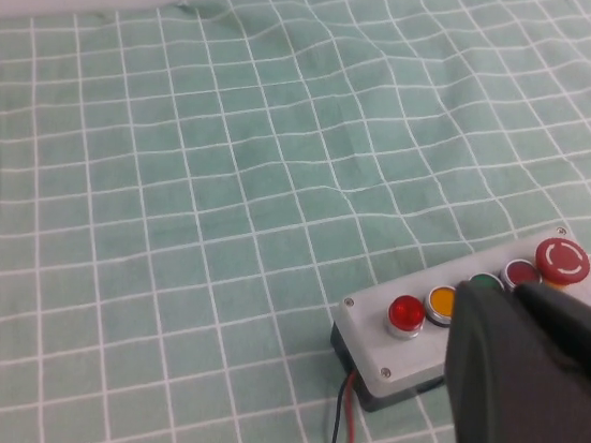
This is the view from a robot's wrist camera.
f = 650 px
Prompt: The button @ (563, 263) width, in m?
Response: Approx. 0.039m

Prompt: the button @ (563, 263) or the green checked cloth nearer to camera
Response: The button

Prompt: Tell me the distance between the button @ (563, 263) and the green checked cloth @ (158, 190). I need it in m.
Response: Approx. 0.352m

